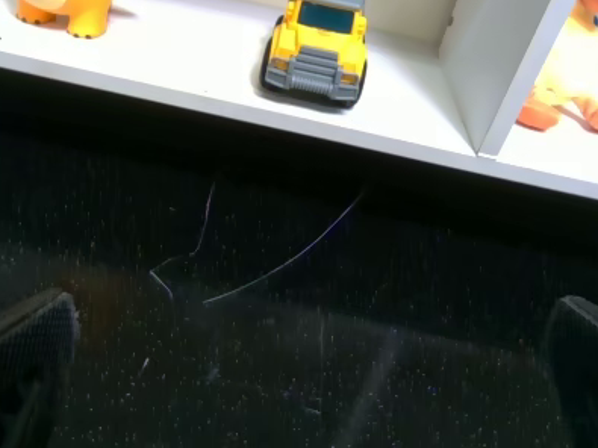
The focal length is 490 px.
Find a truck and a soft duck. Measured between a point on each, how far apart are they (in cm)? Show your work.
Truck: at (314, 59), depth ≈ 26.9 cm
Soft duck: at (566, 79), depth ≈ 33.7 cm
Offset across the image ≈ 18.0 cm
Depth offset = 33.7 - 26.9 = 6.8 cm
Straight-line distance = √(offset across the image² + depth offset²) = √(18.0² + 6.8²) = 19.2 cm
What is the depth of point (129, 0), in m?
0.393
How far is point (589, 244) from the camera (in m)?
0.392
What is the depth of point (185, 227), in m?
0.328
